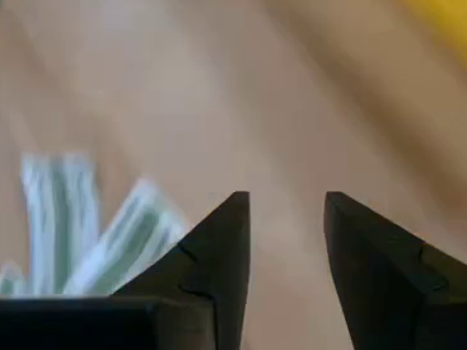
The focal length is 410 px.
From the viewpoint of this photo, the long green-white strip at (57, 176) is 193 millimetres away.
The object referred to as the long green-white strip at (57, 176) is roughly 57 millimetres long.
